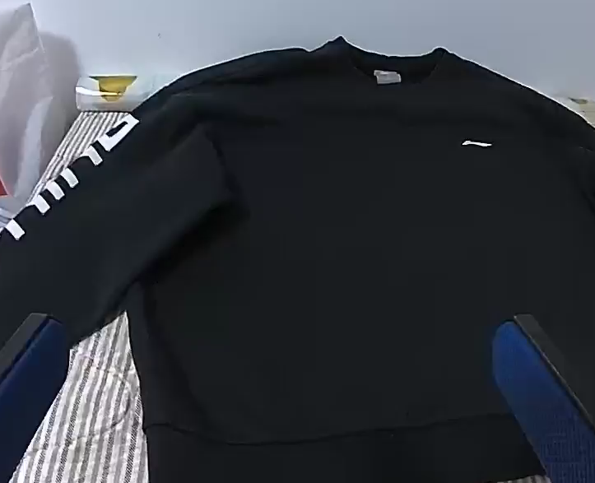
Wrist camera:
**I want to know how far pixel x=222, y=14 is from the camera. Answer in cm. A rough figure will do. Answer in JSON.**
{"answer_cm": 63}

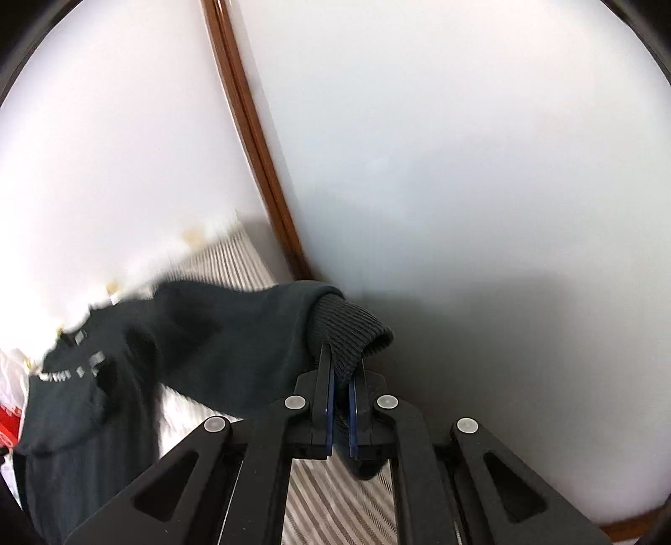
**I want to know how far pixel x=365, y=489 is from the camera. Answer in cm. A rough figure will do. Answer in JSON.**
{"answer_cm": 14}

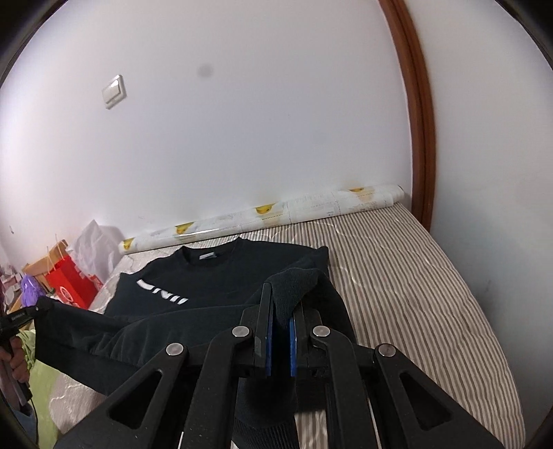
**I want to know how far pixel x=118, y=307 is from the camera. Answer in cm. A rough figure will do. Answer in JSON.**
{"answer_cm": 37}

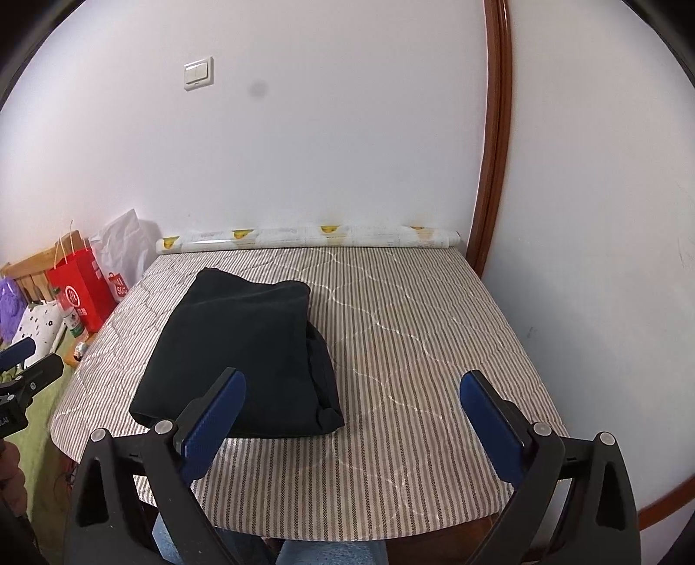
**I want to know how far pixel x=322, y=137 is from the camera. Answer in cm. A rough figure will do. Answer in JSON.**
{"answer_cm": 61}

